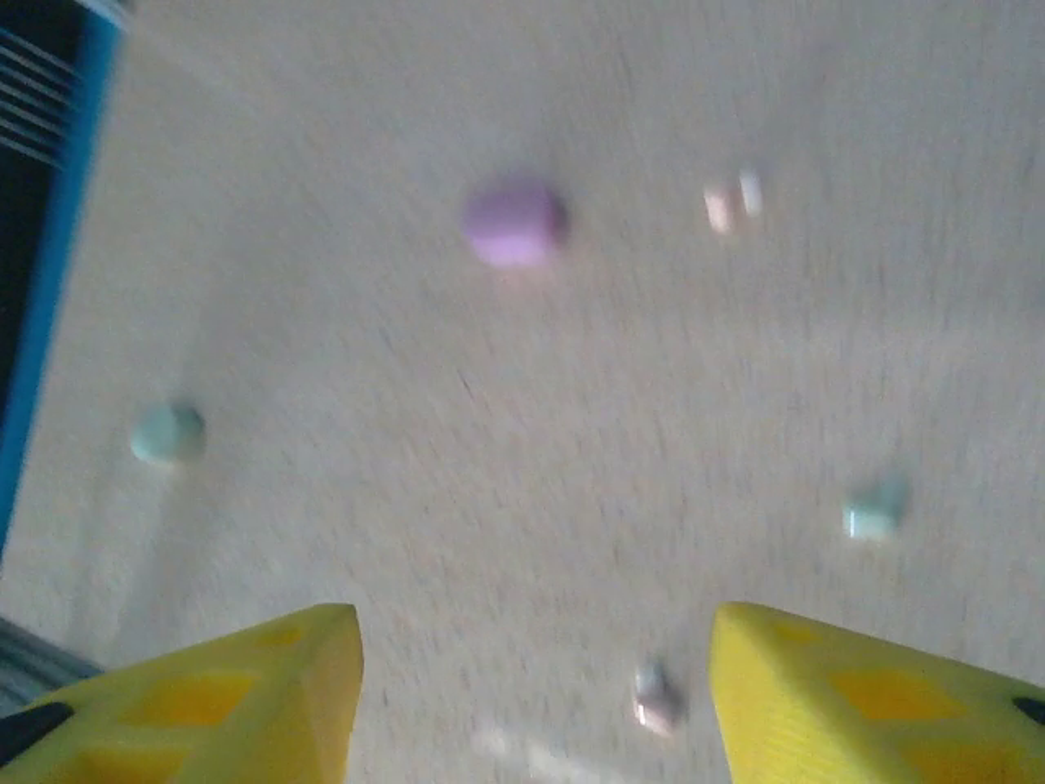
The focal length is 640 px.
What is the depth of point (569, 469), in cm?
33.6
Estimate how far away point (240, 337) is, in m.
0.49
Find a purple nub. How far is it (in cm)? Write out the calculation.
Position in the image: (513, 219)
Opposite edges: (464, 222), (565, 222)
Size in the image = 565 - 464 = 101 px
Physical size ≈ 5.7 cm
Depth = focal length × physical size / size in the image = 640 × 5.7 / 101 = 36.1 cm
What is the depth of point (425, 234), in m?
0.41
